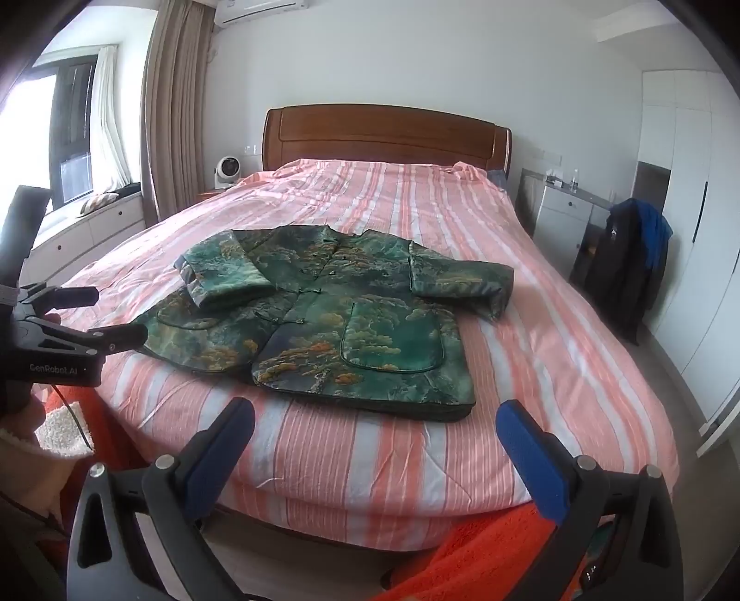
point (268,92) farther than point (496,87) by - 0.26 metres
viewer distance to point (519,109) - 1.78 metres
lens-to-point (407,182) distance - 1.75 metres
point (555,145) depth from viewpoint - 1.89 metres
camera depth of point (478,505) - 0.24 metres
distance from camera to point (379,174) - 1.79 metres
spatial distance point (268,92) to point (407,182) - 1.70 metres
